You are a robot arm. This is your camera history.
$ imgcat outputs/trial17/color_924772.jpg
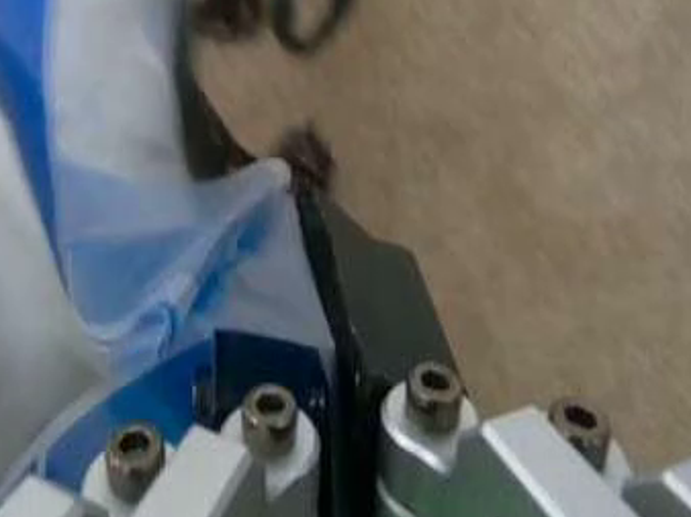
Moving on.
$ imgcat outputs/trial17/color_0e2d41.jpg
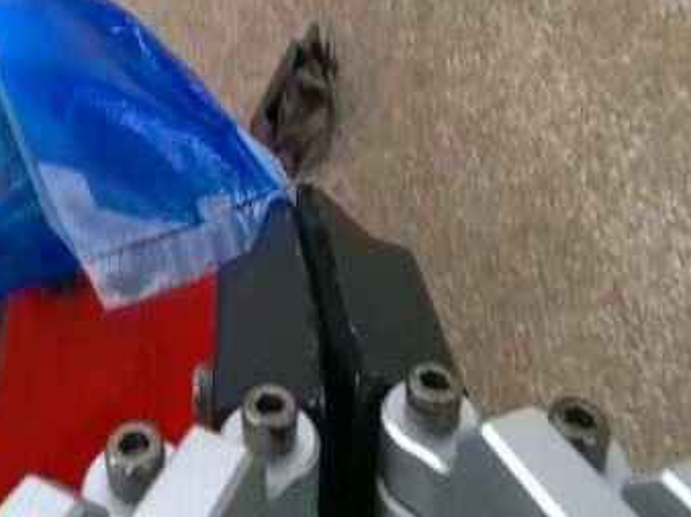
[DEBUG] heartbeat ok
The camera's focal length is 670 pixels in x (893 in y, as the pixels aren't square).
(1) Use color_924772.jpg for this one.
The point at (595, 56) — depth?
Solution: Estimated at 47 centimeters.
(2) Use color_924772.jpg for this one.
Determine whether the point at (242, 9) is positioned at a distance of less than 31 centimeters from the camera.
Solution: no
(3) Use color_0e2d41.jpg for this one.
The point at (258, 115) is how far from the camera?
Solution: That's 35 centimeters.
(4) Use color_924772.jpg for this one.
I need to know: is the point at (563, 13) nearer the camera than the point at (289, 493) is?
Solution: no
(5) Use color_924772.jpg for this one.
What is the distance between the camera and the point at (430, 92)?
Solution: Approximately 48 centimeters.
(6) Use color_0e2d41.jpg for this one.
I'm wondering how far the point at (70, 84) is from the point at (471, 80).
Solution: My estimate is 21 centimeters.
